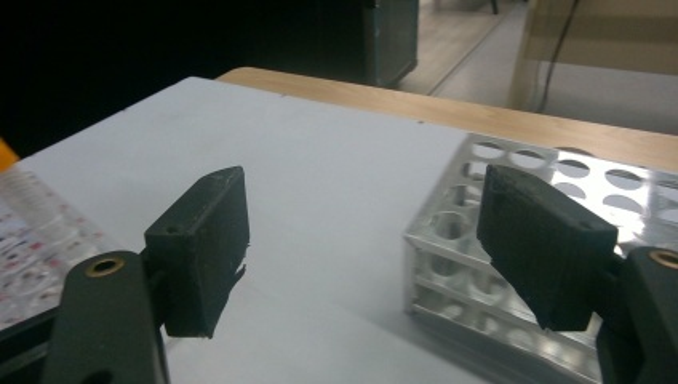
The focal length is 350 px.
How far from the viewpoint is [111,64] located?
3.060 feet

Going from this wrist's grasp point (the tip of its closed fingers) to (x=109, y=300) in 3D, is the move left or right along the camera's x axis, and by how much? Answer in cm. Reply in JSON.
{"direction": "left", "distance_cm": 4.7}

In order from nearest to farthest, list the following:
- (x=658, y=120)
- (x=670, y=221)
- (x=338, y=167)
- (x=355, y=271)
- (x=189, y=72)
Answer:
1. (x=670, y=221)
2. (x=355, y=271)
3. (x=338, y=167)
4. (x=189, y=72)
5. (x=658, y=120)

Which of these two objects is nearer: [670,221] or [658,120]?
[670,221]

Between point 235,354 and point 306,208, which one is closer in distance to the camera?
point 235,354

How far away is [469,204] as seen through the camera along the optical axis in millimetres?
181

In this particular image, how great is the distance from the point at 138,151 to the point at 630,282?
1.478 feet

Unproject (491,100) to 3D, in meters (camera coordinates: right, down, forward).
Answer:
(0.800, -0.481, 1.815)

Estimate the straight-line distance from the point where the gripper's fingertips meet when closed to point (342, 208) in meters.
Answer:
0.184

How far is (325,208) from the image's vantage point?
0.299m

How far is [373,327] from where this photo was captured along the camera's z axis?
0.213 meters

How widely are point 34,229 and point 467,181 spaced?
25.8 centimetres

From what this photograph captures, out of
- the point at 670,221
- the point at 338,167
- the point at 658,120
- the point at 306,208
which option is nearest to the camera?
the point at 670,221

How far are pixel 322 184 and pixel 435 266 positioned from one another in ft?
0.549

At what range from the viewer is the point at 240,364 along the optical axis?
0.204 metres

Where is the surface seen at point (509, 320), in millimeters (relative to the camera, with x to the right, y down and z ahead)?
(83, 63, 168)

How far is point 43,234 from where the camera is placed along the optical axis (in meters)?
0.204

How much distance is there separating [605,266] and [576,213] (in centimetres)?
1.2

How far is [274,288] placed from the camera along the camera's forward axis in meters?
0.242

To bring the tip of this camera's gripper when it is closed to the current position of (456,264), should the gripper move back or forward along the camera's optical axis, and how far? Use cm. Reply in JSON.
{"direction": "forward", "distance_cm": 5.4}

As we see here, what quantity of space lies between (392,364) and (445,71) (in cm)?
220.5

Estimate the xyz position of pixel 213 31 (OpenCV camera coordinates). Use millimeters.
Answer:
(-452, -579, 1246)

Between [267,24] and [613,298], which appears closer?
[613,298]

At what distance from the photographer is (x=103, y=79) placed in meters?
0.922

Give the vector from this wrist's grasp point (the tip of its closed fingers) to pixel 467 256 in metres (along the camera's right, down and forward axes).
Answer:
(0.050, 0.023, 0.045)

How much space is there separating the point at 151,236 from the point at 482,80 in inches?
86.80

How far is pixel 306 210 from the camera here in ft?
0.981
